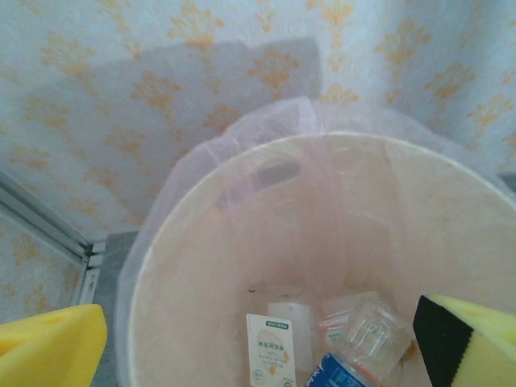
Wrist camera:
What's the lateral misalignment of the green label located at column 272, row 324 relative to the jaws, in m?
0.018 m right, approximately.
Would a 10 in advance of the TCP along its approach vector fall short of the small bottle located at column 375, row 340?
No
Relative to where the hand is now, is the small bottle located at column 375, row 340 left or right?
Right.
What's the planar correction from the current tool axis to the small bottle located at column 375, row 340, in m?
Move 0.131 m right and 0.228 m down.
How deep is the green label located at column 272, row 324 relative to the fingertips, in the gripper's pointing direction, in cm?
19.5 cm more.
